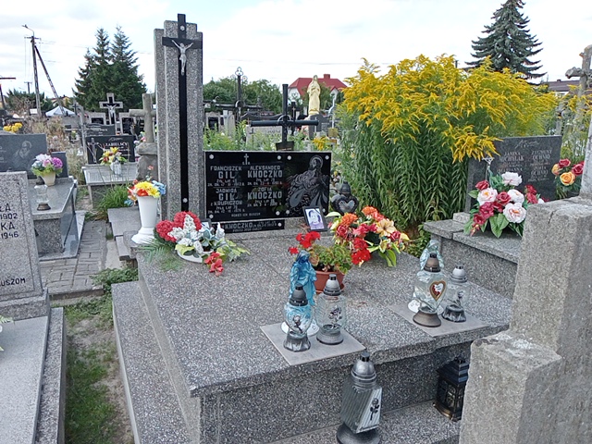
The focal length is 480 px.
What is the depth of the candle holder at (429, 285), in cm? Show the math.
Edges: (434, 252), (425, 327)
Real size ~ 34.2 cm
Size in the image = sqrt((434 - 425)**2 + (327 - 252)**2) = 76 px
Depth = focal length * real size / size in the image = 480 * 34.2 / 76 = 216.0 cm
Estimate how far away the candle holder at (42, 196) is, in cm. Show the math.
Edges: (39, 178), (44, 210)
Real size ~ 30.9 cm
Size in the image = sqrt((44 - 39)**2 + (210 - 178)**2) = 32 px
Depth = focal length * real size / size in the image = 480 * 30.9 / 32 = 463.5 cm
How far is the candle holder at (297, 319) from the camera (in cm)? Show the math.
Edges: (298, 286), (297, 352)
Real size ~ 27.2 cm
Size in the image = sqrt((298 - 297)**2 + (352 - 286)**2) = 66 px
Depth = focal length * real size / size in the image = 480 * 27.2 / 66 = 197.8 cm
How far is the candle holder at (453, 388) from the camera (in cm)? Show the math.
Edges: (459, 355), (453, 420)
Real size ~ 29.1 cm
Size in the image = sqrt((459 - 453)**2 + (420 - 355)**2) = 65 px
Depth = focal length * real size / size in the image = 480 * 29.1 / 65 = 214.9 cm
